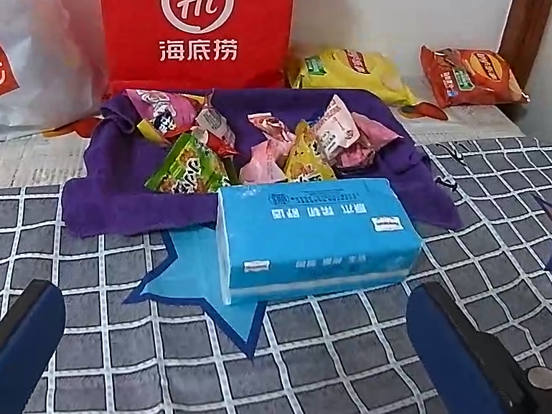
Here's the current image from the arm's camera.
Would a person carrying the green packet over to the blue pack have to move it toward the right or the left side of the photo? right
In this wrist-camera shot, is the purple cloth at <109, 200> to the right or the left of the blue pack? left
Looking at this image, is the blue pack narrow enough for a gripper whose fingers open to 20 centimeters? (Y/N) Y
